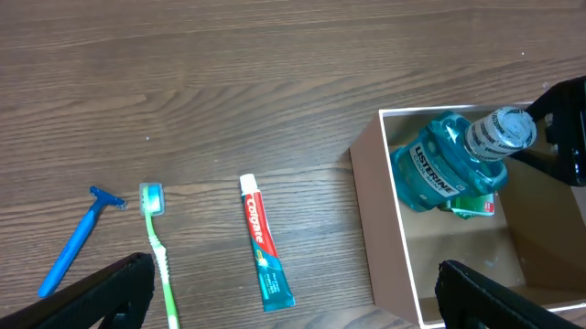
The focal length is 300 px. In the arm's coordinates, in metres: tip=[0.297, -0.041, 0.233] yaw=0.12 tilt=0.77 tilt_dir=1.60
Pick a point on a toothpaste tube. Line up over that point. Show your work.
Toothpaste tube: pixel (265, 242)
Going straight down, the gripper lands at: (272, 263)
Offset right in the picture ≈ -0.008 m
Offset up in the picture ≈ 0.020 m
Picture right, in the arm's axes = (cos(yaw), sin(yaw)) = (cos(0.12), sin(0.12)) = (0.993, 0.120)
Picture up, in the arm's axes = (-sin(yaw), cos(yaw)) = (-0.120, 0.993)
Move = offset right · picture right + offset up · picture up = -0.008 · (0.993, 0.120) + 0.020 · (-0.120, 0.993) = (-0.010, 0.019) m
New position = tip + move = (0.297, -0.041) + (-0.010, 0.019) = (0.287, -0.022) m
Length of the move = √((-0.010)² + 0.019²) = 0.021 m
Lined up to begin with (within 0.02 m)? 0.021 ≥ 0.02, so no
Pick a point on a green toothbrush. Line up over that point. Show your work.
Green toothbrush: pixel (157, 247)
Going straight down, the gripper lands at: (272, 263)
Offset right in the picture ≈ -0.121 m
Offset up in the picture ≈ 0.015 m
Picture right, in the arm's axes = (cos(yaw), sin(yaw)) = (cos(0.12), sin(0.12)) = (0.993, 0.120)
Picture up, in the arm's axes = (-sin(yaw), cos(yaw)) = (-0.120, 0.993)
Move = offset right · picture right + offset up · picture up = -0.121 · (0.993, 0.120) + 0.015 · (-0.120, 0.993) = (-0.122, 0.000) m
New position = tip + move = (0.297, -0.041) + (-0.122, 0.000) = (0.175, -0.041) m
Length of the move = √((-0.122)² + 0.000²) = 0.122 m
Lined up to begin with (within 0.02 m)? 0.122 ≥ 0.02, so no
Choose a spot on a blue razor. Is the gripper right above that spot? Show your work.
Blue razor: pixel (78, 239)
Going straight down, the gripper lands at: (272, 263)
Offset right in the picture ≈ -0.199 m
Offset up in the picture ≈ 0.020 m
Picture right, in the arm's axes = (cos(yaw), sin(yaw)) = (cos(0.12), sin(0.12)) = (0.993, 0.120)
Picture up, in the arm's axes = (-sin(yaw), cos(yaw)) = (-0.120, 0.993)
Move = offset right · picture right + offset up · picture up = -0.199 · (0.993, 0.120) + 0.020 · (-0.120, 0.993) = (-0.200, -0.004) m
New position = tip + move = (0.297, -0.041) + (-0.200, -0.004) = (0.097, -0.045) m
Length of the move = √((-0.200)² + (-0.004)²) = 0.200 m
Lined up (within 0.02 m)? 0.200 ≥ 0.02, so no
